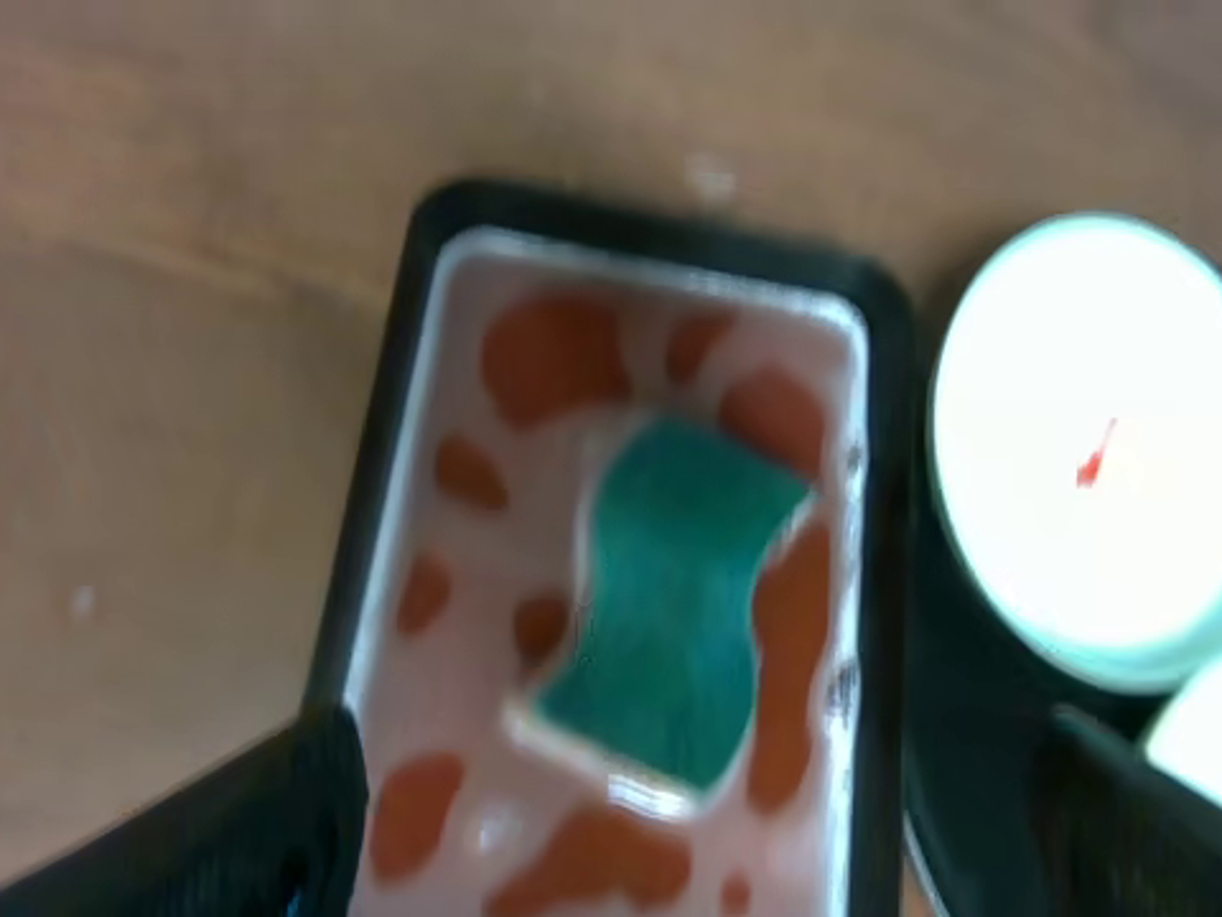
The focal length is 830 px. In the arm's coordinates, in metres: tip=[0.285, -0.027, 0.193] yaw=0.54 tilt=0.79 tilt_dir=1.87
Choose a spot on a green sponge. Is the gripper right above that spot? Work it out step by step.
Green sponge: pixel (653, 691)
Where the gripper would land: (560, 731)
Gap right in the image ≈ 0.028 m
Gap up in the image ≈ 0.012 m
Image right, in the arm's axes = (cos(yaw), sin(yaw)) = (cos(0.54), sin(0.54)) = (0.858, 0.514)
Image up, in the arm's axes = (-sin(yaw), cos(yaw)) = (-0.514, 0.858)
Move = gap right * image right + gap up * image up = 0.028 * (0.858, 0.514) + 0.012 * (-0.514, 0.858) = (0.018, 0.025) m
Goal = tip + move = (0.285, -0.027) + (0.018, 0.025) = (0.303, -0.002) m
Length of the move = sqrt(0.018^2 + 0.025^2) = 0.031 m
Lined up (within 0.02 m)? 0.031 >= 0.02, so no
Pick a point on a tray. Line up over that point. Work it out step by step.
Tray: pixel (986, 691)
Where the gripper would land: (560, 731)
Gap right in the image ≈ 0.163 m
Gap up in the image ≈ 0.015 m
Image right, in the arm's axes = (cos(yaw), sin(yaw)) = (cos(0.54), sin(0.54)) = (0.858, 0.514)
Image up, in the arm's axes = (-sin(yaw), cos(yaw)) = (-0.514, 0.858)
Move = gap right * image right + gap up * image up = 0.163 * (0.858, 0.514) + 0.015 * (-0.514, 0.858) = (0.132, 0.097) m
Goal = tip + move = (0.285, -0.027) + (0.132, 0.097) = (0.417, 0.070) m
Length of the move = sqrt(0.132^2 + 0.097^2) = 0.164 m
Lined up before the move (within 0.02 m)? 0.164 >= 0.02, so no
